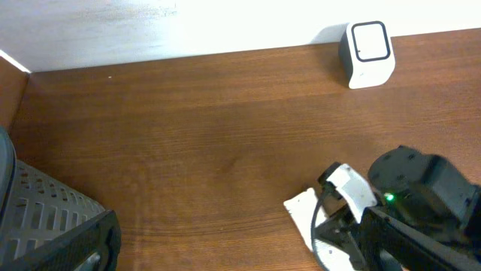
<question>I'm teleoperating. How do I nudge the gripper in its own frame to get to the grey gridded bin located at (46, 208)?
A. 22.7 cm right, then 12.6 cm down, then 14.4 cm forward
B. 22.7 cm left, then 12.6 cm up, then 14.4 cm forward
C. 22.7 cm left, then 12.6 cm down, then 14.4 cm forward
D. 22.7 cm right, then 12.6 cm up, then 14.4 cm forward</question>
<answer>C.</answer>
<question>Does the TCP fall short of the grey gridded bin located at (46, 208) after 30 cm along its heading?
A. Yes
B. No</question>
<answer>B.</answer>
